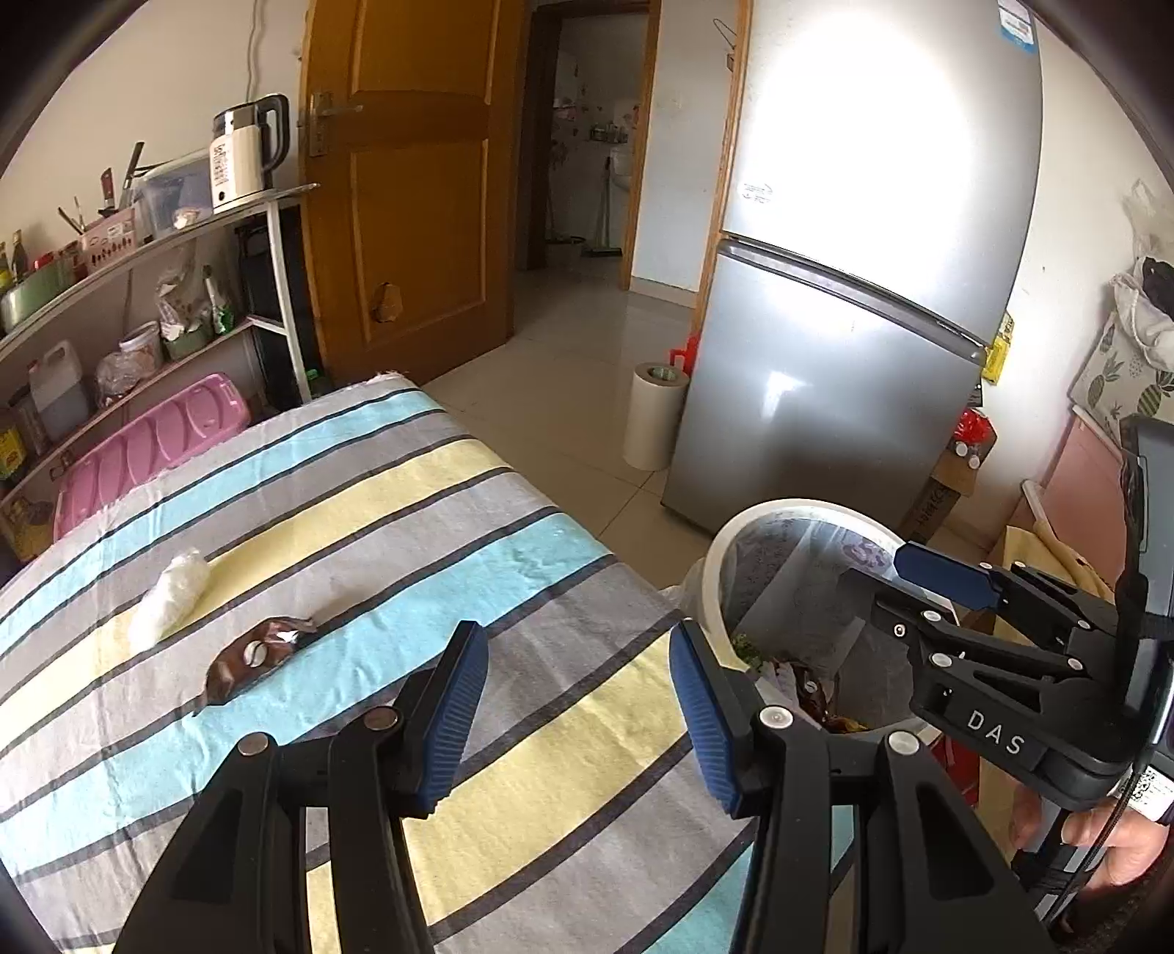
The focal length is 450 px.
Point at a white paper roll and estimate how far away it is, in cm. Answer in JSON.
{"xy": [654, 419], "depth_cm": 104.6}
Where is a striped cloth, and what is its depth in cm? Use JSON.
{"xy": [382, 529], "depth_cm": 25.9}
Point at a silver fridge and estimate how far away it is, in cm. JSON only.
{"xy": [866, 294], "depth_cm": 52.2}
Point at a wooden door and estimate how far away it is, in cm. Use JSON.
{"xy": [412, 184], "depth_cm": 95.8}
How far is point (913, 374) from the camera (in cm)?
53.8
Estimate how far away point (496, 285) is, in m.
1.483
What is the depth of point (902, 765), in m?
0.056
